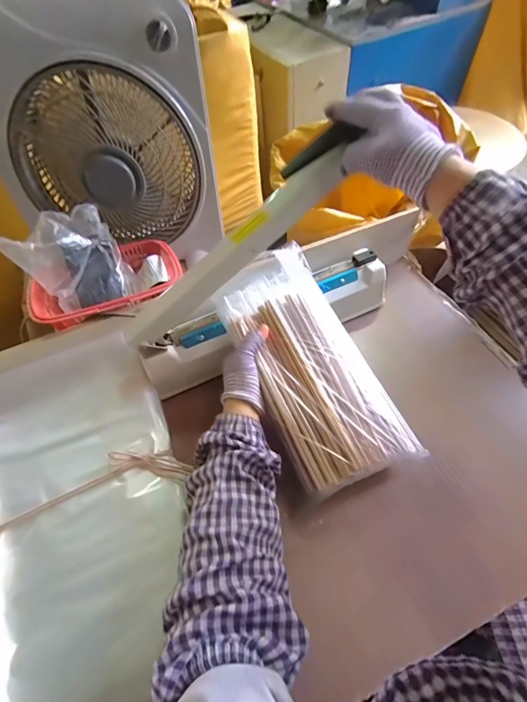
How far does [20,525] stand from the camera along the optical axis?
373 millimetres

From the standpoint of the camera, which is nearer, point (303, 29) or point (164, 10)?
point (164, 10)

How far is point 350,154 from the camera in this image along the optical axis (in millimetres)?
307

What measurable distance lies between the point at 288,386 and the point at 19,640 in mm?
369

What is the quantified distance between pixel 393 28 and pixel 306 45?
23.4cm

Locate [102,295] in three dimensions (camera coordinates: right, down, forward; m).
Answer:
(-0.247, -0.085, 0.497)

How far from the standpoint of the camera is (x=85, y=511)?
373 millimetres

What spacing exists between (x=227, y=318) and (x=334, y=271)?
203 mm

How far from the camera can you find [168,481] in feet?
1.309

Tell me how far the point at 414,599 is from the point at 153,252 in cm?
63.0

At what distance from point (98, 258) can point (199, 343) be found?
219 mm

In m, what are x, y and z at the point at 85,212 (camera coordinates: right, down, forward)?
(-0.265, -0.207, 0.485)

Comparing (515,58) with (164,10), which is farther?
(515,58)

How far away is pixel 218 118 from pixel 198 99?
0.317m

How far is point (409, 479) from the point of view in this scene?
1.432 feet

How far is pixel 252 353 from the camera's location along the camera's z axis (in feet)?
1.328

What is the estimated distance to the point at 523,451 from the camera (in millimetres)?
567

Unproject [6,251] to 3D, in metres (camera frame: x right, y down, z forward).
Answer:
(-0.349, -0.136, 0.442)

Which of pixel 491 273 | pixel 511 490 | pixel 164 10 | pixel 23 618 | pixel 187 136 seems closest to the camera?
pixel 491 273

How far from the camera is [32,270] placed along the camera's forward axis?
1.548ft

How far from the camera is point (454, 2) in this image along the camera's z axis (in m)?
0.856

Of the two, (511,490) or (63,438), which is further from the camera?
(511,490)

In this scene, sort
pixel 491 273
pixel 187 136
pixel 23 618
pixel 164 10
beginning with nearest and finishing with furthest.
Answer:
pixel 491 273 → pixel 23 618 → pixel 164 10 → pixel 187 136
